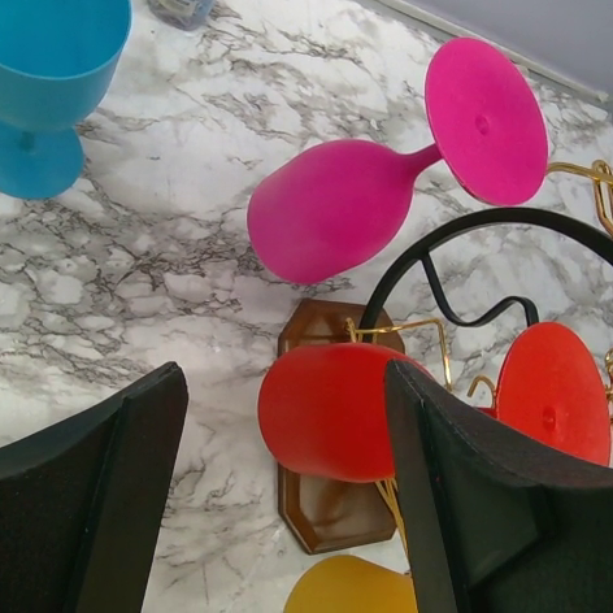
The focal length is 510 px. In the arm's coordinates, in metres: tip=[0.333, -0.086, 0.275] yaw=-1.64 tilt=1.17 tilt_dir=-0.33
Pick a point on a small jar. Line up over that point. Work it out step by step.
Small jar: at (192, 9)
Spot straight below the gripper: (111, 402)
Gap right in the image ~ 0.032 m
Gap up in the image ~ 0.321 m
Image right, in the arm's axes = (cos(yaw), sin(yaw)) = (cos(-1.64), sin(-1.64)) = (-0.069, -0.998)
Image up, in the arm's axes = (-sin(yaw), cos(yaw)) = (0.998, -0.069)
Move = gap right * image right + gap up * image up = 0.032 * (-0.069, -0.998) + 0.321 * (0.998, -0.069) = (0.318, -0.054) m
Goal = tip + move = (0.333, -0.086) + (0.318, -0.054) = (0.651, -0.140) m
Length of the move = sqrt(0.318**2 + (-0.054)**2) = 0.323 m
Lined up already (within 0.02 m)? 0.323 >= 0.02, so no
